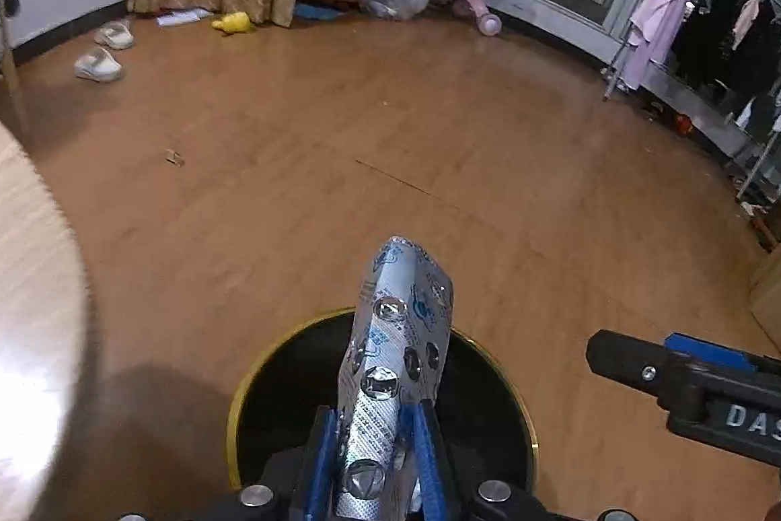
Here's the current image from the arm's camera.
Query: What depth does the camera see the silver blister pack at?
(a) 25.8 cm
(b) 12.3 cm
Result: (b) 12.3 cm
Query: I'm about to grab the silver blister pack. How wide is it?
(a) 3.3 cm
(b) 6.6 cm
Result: (a) 3.3 cm
